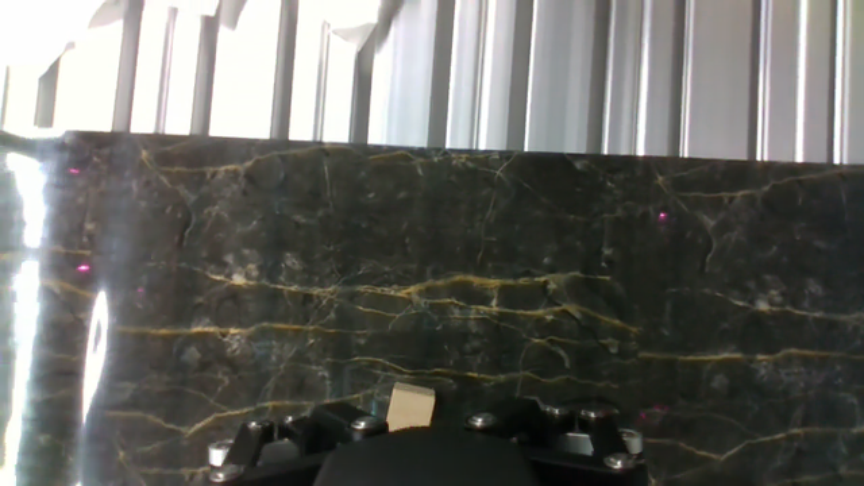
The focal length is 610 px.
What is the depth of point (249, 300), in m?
0.302
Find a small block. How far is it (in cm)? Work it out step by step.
Pixel: (409, 404)
Opposite edges: (390, 405), (432, 414)
Size in pixels = √((432 − 390)² + (414 − 405)²) = 43 px
True size ≈ 2.0 cm
Depth = focal length × true size ÷ size in pixels = 610 × 2.0 ÷ 43 = 28.4 cm
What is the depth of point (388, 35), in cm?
30.7
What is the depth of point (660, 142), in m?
0.297
